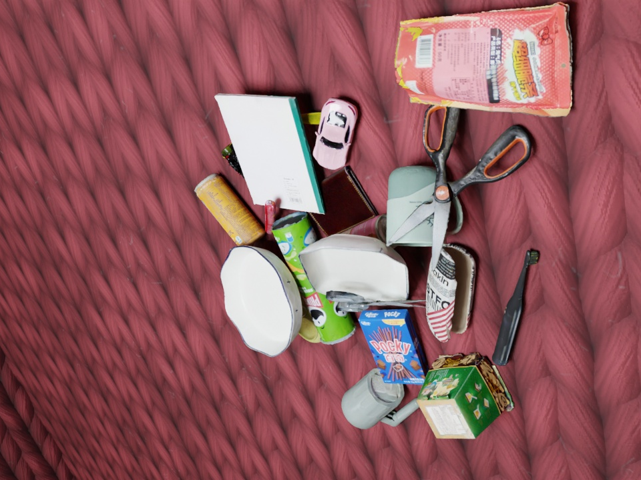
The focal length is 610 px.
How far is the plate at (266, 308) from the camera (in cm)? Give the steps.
Edges: (232, 248), (287, 348)
Physical size ≈ 20.5 cm
Apparent size = √((287 − 232)² + (348 − 248)²) = 114 px
Distance = focal length × physical size / apparent size = 610 × 20.5 / 114 = 109.7 cm
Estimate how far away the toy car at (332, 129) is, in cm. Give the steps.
Edges: (344, 99), (326, 169)
Physical size ≈ 10.8 cm
Apparent size = √((344 − 326)² + (169 − 99)²) = 72 px
Distance = focal length × physical size / apparent size = 610 × 10.8 / 72 = 91.5 cm
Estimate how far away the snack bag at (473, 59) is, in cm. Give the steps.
Edges: (394, 62), (572, 59)
Physical size ≈ 21.3 cm
Apparent size = √((572 − 394)² + (62 − 59)²) = 178 px
Distance = focal length × physical size / apparent size = 610 × 21.3 / 178 = 73.0 cm
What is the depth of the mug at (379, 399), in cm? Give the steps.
Edges: (353, 426), (402, 384)
Physical size ≈ 11.9 cm
Apparent size = √((402 − 353)² + (426 − 384)²) = 65 px
Distance = focal length × physical size / apparent size = 610 × 11.9 / 65 = 111.7 cm
